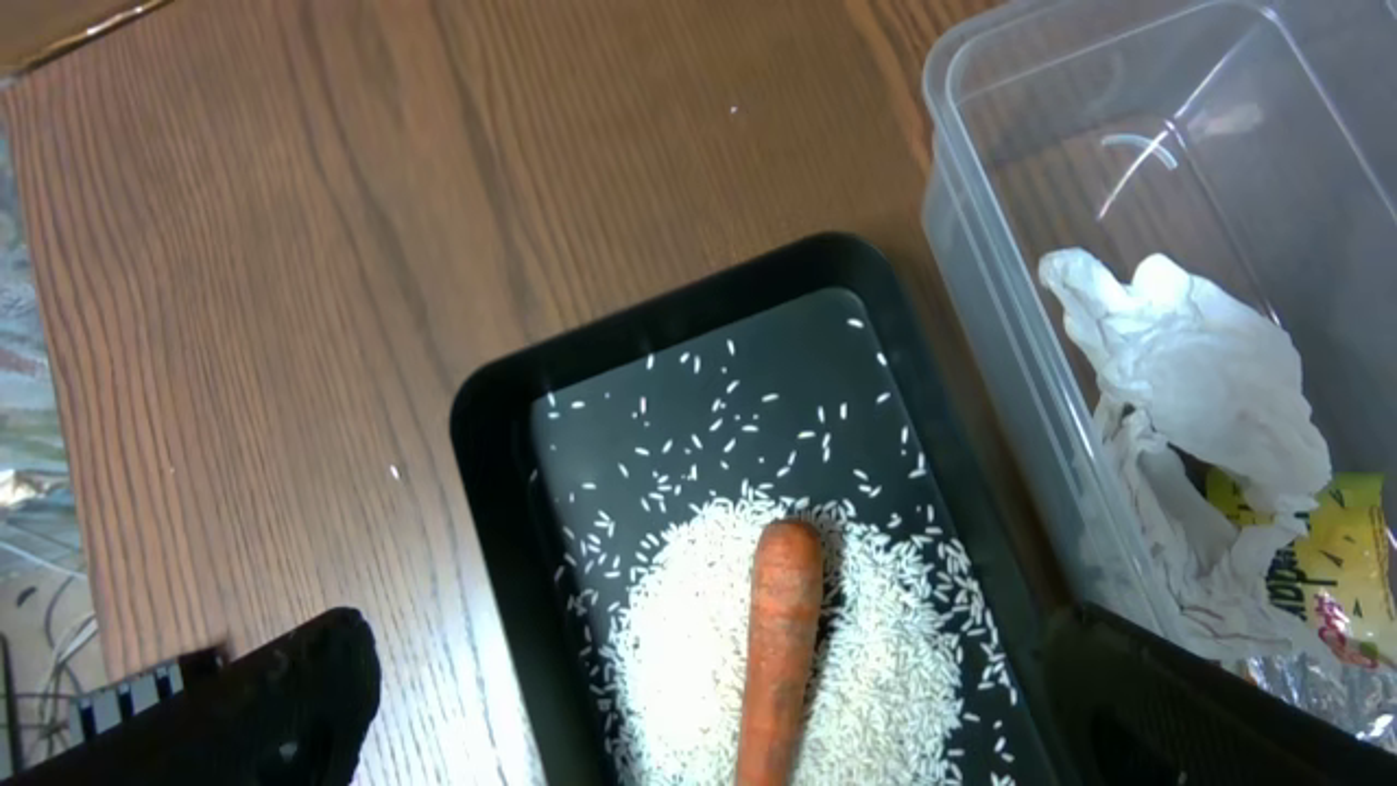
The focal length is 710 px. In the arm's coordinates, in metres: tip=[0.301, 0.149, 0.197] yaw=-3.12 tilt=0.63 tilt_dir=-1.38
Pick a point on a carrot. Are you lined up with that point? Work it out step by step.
Carrot: pixel (789, 581)
Going straight down, the gripper lands at: (758, 560)
Gap right in the picture ≈ 0.012 m
Gap up in the picture ≈ -0.007 m
Picture right, in the arm's axes = (cos(yaw), sin(yaw)) = (cos(-3.12), sin(-3.12)) = (-1.000, -0.022)
Picture up, in the arm's axes = (-sin(yaw), cos(yaw)) = (0.022, -1.000)
Move = gap right · picture right + gap up · picture up = 0.012 · (-1.000, -0.022) + (-0.007) · (0.022, -1.000) = (-0.012, 0.007) m
New position = tip + move = (0.301, 0.149) + (-0.012, 0.007) = (0.289, 0.156) m
Length of the move = √((-0.012)² + 0.007²) = 0.014 m
Lined up (within 0.02 m)? 0.014 < 0.02, so yes
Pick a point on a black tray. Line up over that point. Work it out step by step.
Black tray: pixel (778, 304)
Going straight down, the gripper lands at: (758, 560)
Gap right in the picture ≈ 0.008 m
Gap up in the picture ≈ 0.108 m
Picture right, in the arm's axes = (cos(yaw), sin(yaw)) = (cos(-3.12), sin(-3.12)) = (-1.000, -0.022)
Picture up, in the arm's axes = (-sin(yaw), cos(yaw)) = (0.022, -1.000)
Move = gap right · picture right + gap up · picture up = 0.008 · (-1.000, -0.022) + 0.108 · (0.022, -1.000) = (-0.006, -0.108) m
New position = tip + move = (0.301, 0.149) + (-0.006, -0.108) = (0.295, 0.041) m
Length of the move = √((-0.006)² + (-0.108)²) = 0.108 m
Lined up before moving (within 0.02 m)? 0.108 ≥ 0.02, so no
